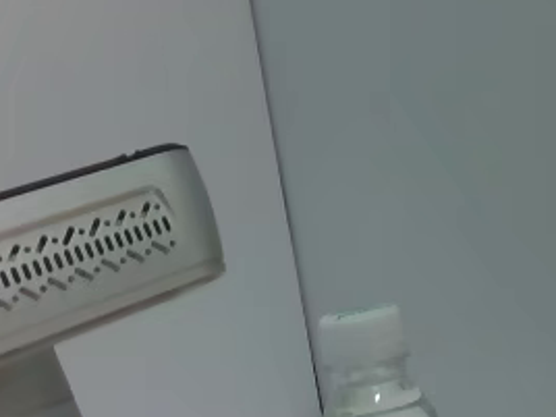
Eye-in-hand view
### Need the closer of the point at (229, 28) and the point at (484, 409) to the camera. Reply in plain English.
The point at (484, 409) is closer.

### Give me the depth of the point at (434, 351). Give it in cm. Reply in plain English.
Depth: 88.7 cm.

### How far is the point at (291, 281) from me, looking through this camera? Give it in cm. Reply in plain English.
103.9 cm.

### Looking at this photo, is the point at (237, 299) or the point at (32, 279) farther from where the picture was taken? Reply in plain English.
It would be the point at (237, 299).

### Depth reading at the point at (30, 100)? Give it in cm. Reply in plain English.
The camera is 93.7 cm from the point at (30, 100).

